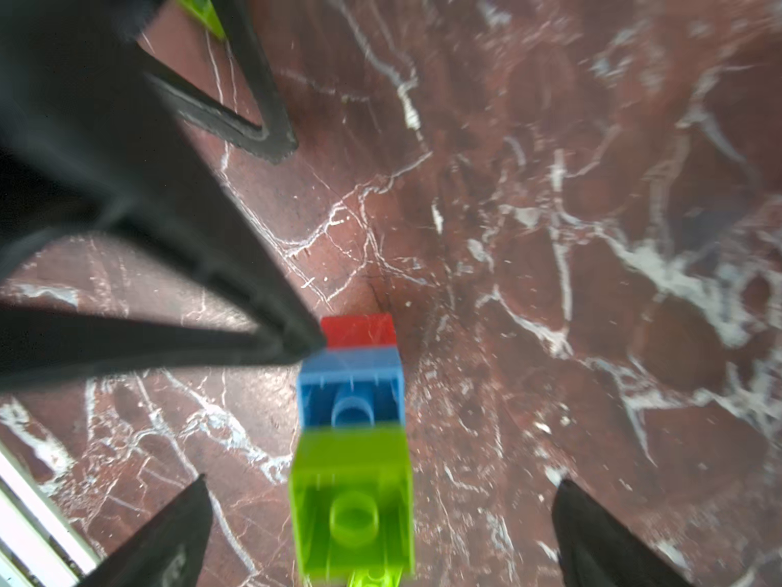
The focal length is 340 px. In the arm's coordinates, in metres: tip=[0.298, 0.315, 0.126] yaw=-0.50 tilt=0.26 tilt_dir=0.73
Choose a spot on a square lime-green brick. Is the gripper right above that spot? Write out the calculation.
Square lime-green brick: at (352, 465)
Where the gripper would land: (382, 497)
Gap right in the image ~ -0.008 m
Gap up in the image ~ 0.010 m
Image right, in the arm's axes = (cos(yaw), sin(yaw)) = (cos(-0.50), sin(-0.50)) = (0.878, -0.479)
Image up, in the arm's axes = (-sin(yaw), cos(yaw)) = (0.479, 0.878)
Move = gap right * image right + gap up * image up = -0.008 * (0.878, -0.479) + 0.010 * (0.479, 0.878) = (-0.002, 0.013) m
Target = tip + move = (0.298, 0.315) + (-0.002, 0.013) = (0.296, 0.328) m
Distance to move = sqrt((-0.002)**2 + 0.013**2) = 0.013 m
Lined up (within 0.02 m)? 0.013 < 0.02, so yes
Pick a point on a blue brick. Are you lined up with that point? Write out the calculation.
Blue brick: at (352, 381)
Where the gripper would land: (382, 497)
Gap right in the image ~ -0.008 m
Gap up in the image ~ 0.024 m
Image right, in the arm's axes = (cos(yaw), sin(yaw)) = (cos(-0.50), sin(-0.50)) = (0.878, -0.479)
Image up, in the arm's axes = (-sin(yaw), cos(yaw)) = (0.479, 0.878)
Move = gap right * image right + gap up * image up = -0.008 * (0.878, -0.479) + 0.024 * (0.479, 0.878) = (0.004, 0.025) m
Target = tip + move = (0.298, 0.315) + (0.004, 0.025) = (0.302, 0.340) m
Distance to move = sqrt(0.004**2 + 0.025**2) = 0.025 m
Lined up (within 0.02 m)? 0.025 >= 0.02, so no
